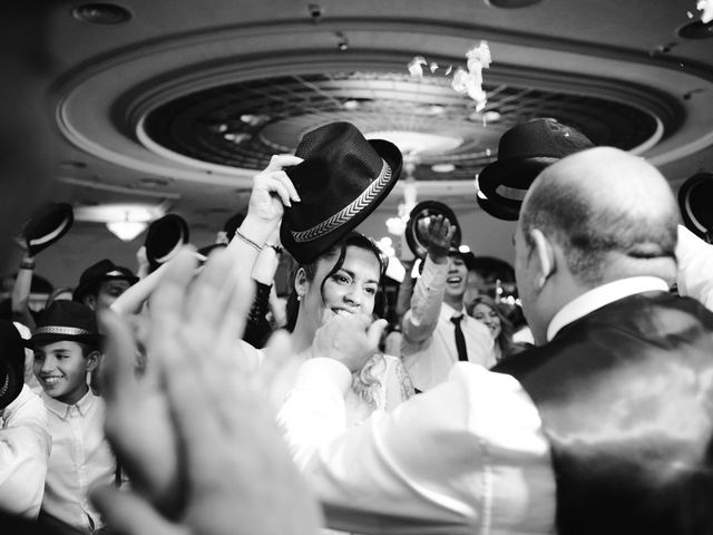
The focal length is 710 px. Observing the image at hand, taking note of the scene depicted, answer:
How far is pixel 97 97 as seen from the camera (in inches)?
310

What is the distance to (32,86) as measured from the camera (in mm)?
557

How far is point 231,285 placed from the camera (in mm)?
666

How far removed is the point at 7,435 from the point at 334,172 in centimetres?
156

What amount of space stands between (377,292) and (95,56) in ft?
17.1

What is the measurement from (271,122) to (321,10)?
3.26 m

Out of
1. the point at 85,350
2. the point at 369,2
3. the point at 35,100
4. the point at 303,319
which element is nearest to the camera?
the point at 35,100

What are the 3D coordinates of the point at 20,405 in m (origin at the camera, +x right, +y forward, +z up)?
(-1.34, 2.85, -0.55)

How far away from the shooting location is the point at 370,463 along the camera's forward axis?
1141 millimetres

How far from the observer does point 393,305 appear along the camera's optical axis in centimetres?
711

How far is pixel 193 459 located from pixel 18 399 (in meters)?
2.65

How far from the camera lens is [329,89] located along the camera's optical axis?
816cm

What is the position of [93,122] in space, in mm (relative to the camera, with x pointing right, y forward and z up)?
(-3229, 8727, 1782)

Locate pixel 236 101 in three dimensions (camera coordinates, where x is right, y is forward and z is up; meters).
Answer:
(-1.41, 8.38, 1.95)

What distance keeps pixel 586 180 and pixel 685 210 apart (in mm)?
2533

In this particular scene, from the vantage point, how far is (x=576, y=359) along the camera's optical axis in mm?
1140

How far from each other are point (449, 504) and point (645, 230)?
0.57 meters

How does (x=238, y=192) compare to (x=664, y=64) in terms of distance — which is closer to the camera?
(x=664, y=64)

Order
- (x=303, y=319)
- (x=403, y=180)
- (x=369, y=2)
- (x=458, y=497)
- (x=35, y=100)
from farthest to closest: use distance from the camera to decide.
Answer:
(x=403, y=180) > (x=369, y=2) > (x=303, y=319) > (x=458, y=497) > (x=35, y=100)

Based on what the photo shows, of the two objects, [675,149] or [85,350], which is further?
[675,149]

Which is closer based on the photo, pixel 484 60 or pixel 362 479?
pixel 362 479

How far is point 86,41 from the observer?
650 centimetres

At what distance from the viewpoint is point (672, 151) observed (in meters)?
10.0
